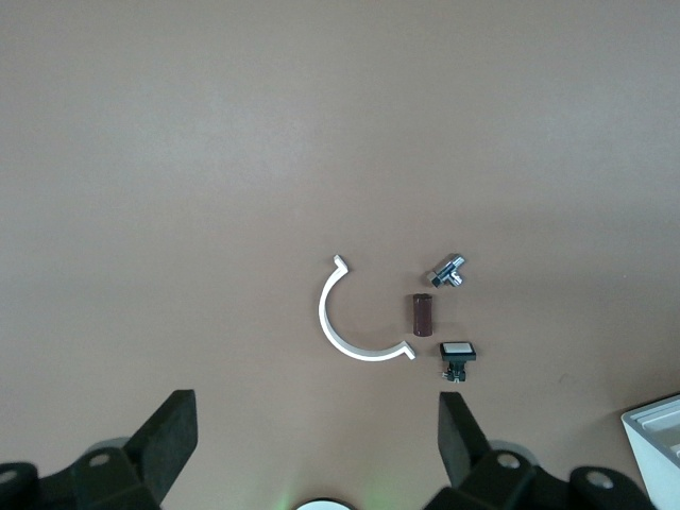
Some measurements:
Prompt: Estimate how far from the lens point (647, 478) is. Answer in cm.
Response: 65

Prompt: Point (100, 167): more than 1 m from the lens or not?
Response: No.

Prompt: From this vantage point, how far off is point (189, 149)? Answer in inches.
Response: 24

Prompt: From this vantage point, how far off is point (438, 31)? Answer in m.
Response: 0.56

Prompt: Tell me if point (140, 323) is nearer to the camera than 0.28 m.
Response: No.

